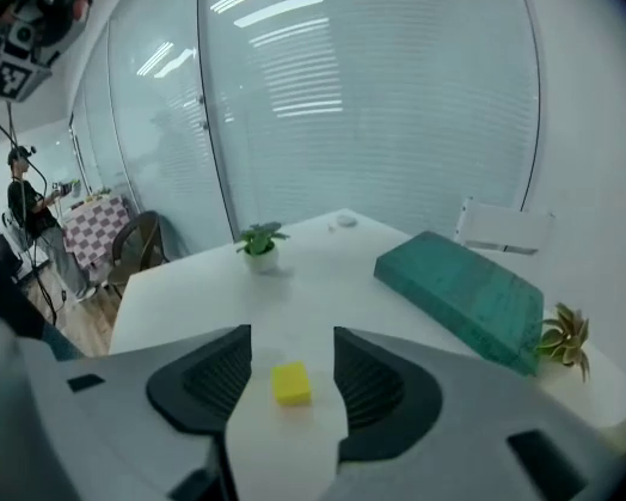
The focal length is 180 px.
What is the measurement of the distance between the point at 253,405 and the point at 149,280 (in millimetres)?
325

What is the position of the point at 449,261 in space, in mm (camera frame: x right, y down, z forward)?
(222, 19, 260)

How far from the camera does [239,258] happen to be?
0.345 m

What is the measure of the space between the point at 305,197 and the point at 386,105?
0.383m

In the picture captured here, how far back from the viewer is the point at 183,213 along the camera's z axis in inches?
36.40

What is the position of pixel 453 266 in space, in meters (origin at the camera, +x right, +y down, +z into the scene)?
(0.221, 0.026, 0.250)

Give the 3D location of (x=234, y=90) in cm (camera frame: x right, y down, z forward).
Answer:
(-26.1, -56.5, 45.7)

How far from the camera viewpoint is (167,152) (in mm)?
721

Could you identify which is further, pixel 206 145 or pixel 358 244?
pixel 206 145

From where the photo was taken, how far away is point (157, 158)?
776 mm

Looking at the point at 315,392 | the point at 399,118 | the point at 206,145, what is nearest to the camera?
the point at 315,392

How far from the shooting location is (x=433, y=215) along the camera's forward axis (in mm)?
495

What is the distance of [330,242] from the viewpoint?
39.3cm

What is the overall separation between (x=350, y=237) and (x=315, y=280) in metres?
0.160

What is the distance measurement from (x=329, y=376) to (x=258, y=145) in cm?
68.3

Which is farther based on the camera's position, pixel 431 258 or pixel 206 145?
pixel 206 145

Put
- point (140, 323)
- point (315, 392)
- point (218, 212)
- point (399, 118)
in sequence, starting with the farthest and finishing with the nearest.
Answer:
1. point (218, 212)
2. point (399, 118)
3. point (140, 323)
4. point (315, 392)

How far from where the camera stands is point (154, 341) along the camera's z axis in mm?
179

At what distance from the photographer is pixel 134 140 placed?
29.82 inches

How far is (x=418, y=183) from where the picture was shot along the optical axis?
465 mm

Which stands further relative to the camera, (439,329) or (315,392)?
(439,329)

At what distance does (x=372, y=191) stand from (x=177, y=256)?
1.521 m

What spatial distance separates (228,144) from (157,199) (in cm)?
88.1
